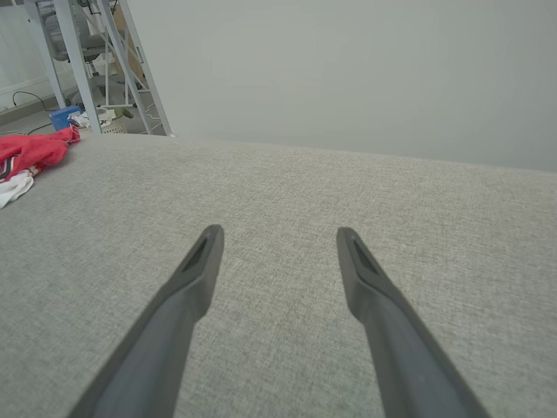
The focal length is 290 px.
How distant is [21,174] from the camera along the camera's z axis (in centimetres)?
30.2

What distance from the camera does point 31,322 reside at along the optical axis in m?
0.153

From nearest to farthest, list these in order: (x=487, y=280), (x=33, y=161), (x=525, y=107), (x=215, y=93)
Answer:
(x=487, y=280)
(x=33, y=161)
(x=525, y=107)
(x=215, y=93)

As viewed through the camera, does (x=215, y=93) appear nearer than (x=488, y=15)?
No

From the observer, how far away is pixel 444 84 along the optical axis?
400mm

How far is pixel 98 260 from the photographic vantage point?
0.188 m

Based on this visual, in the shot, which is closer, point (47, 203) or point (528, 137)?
point (47, 203)

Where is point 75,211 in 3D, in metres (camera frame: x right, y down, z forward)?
(-0.179, 0.002, 0.245)

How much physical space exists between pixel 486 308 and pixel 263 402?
108 mm

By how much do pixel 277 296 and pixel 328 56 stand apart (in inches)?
16.88

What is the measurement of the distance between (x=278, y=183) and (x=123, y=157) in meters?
0.219

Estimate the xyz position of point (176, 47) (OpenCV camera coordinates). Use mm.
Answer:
(-215, -340, 590)

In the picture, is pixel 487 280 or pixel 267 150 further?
pixel 267 150

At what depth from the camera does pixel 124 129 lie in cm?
141.5

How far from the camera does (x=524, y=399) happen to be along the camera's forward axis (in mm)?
101

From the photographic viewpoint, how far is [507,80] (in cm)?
36.3

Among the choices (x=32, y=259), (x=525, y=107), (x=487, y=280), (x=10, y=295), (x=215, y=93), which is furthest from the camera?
(x=215, y=93)

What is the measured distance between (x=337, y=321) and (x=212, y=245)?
0.074 meters

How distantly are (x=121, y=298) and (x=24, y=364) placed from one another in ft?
0.173

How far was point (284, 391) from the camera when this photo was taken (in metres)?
0.113

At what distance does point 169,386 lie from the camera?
63mm

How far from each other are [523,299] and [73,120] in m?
1.690

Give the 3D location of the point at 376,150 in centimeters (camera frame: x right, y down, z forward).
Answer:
(17.0, -10.2, 50.2)
